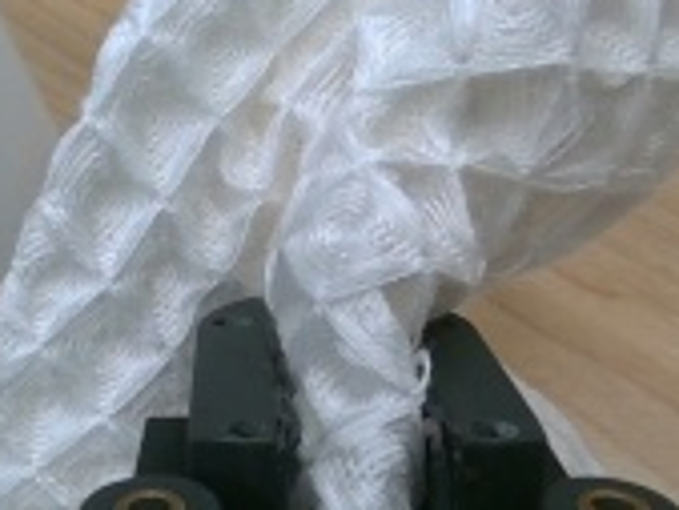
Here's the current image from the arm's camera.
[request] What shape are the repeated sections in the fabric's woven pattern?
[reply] They are roughly square or diamond-shaped.
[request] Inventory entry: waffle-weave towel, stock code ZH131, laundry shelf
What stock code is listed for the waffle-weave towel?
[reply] ZH131
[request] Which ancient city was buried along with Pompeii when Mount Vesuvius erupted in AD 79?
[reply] Herculaneum was also buried by that eruption.
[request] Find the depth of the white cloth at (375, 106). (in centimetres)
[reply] 9.0 cm
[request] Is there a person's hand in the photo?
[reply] No, there isn't.
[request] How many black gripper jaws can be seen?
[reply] Two
